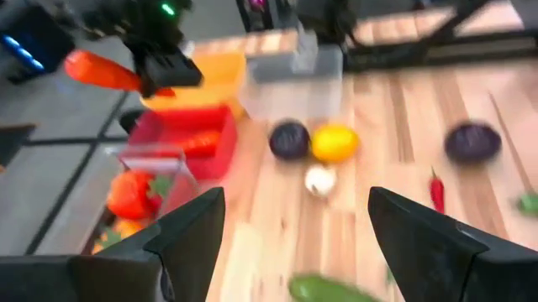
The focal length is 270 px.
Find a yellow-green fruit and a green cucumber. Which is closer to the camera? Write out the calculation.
Yellow-green fruit: at (334, 138), depth ≈ 41.2 cm
Green cucumber: at (313, 288), depth ≈ 30.4 cm
Compare the depths: 30.4 < 41.2
Answer: green cucumber
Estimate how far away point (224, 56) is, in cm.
56.4
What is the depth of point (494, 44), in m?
0.491
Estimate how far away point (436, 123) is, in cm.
43.7
